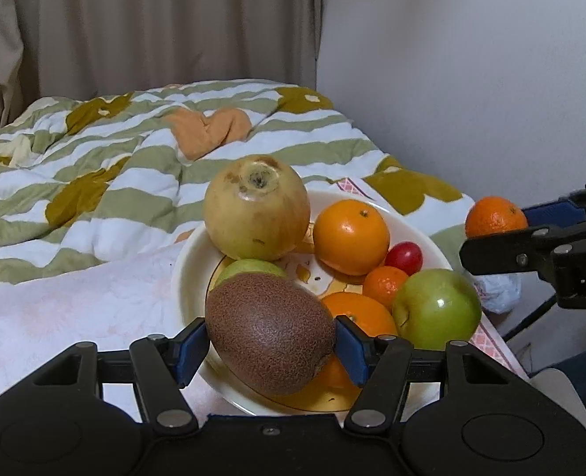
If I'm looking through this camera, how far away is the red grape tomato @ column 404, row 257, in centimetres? 23.4 cm
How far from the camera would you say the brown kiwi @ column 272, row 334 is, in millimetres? 128 mm
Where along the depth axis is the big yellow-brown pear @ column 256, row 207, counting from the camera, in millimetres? 191 mm
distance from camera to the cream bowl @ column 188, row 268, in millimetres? 211 mm
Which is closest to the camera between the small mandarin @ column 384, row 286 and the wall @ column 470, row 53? the small mandarin
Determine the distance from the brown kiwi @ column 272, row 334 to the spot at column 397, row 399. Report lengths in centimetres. 6.9 cm
